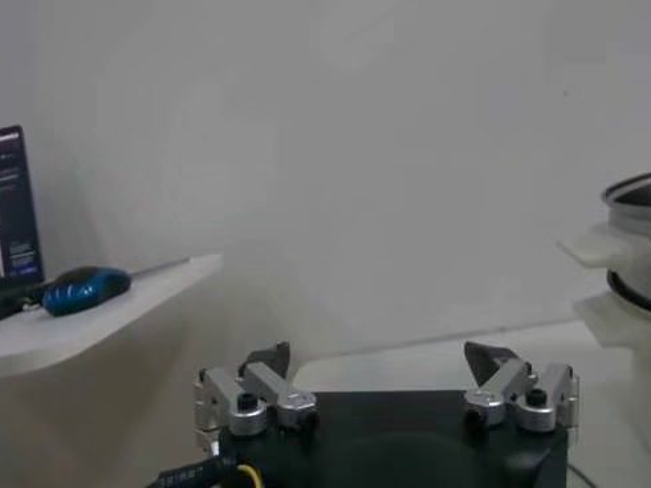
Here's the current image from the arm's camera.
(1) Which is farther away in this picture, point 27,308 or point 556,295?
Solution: point 556,295
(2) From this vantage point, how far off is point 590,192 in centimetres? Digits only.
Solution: 58.2
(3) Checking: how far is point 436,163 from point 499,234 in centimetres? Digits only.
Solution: 13.7
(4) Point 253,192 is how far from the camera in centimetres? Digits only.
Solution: 68.7
